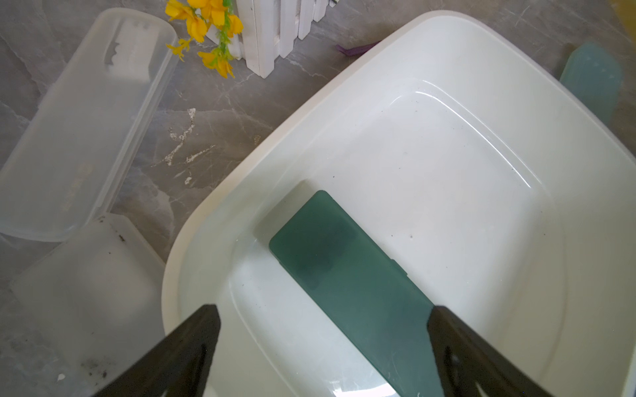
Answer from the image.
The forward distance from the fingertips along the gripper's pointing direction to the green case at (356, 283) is 74 millimetres.
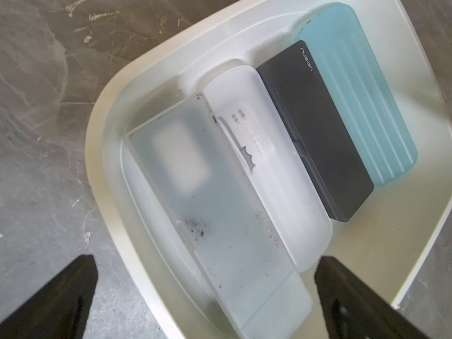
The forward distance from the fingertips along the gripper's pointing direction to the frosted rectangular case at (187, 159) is 92 millimetres.
